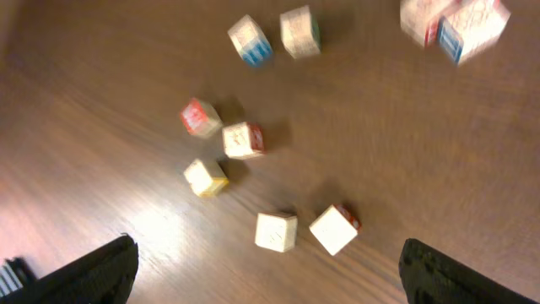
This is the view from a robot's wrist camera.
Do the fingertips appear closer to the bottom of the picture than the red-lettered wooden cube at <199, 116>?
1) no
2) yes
2

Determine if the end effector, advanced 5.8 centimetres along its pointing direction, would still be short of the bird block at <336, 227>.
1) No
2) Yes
2

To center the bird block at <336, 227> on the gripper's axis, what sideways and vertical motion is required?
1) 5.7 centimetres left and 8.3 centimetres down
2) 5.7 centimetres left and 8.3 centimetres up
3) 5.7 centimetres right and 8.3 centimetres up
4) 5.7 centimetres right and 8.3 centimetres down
4

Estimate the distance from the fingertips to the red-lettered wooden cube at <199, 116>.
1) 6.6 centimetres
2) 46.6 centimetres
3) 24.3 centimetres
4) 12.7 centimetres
3

